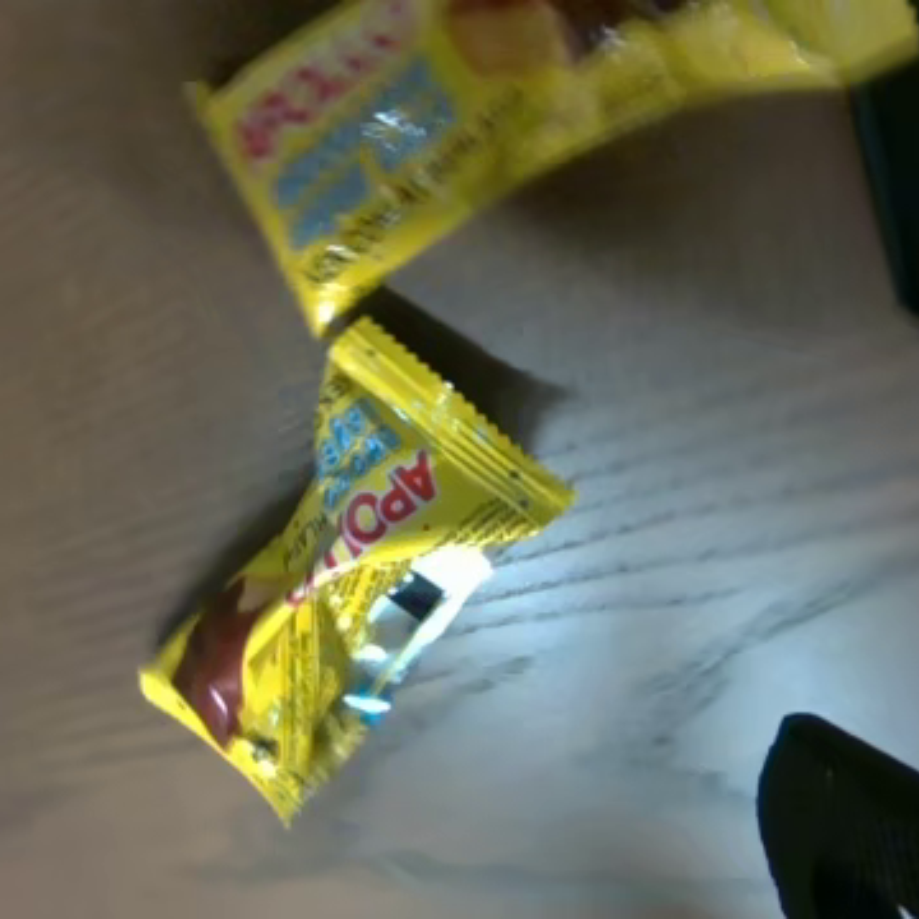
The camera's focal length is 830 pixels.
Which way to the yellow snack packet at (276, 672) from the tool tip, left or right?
left

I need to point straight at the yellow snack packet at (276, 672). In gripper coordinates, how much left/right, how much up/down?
0.02 m to the left, 0.04 m down

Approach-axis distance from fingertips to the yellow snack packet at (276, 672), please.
roughly 0.06 m

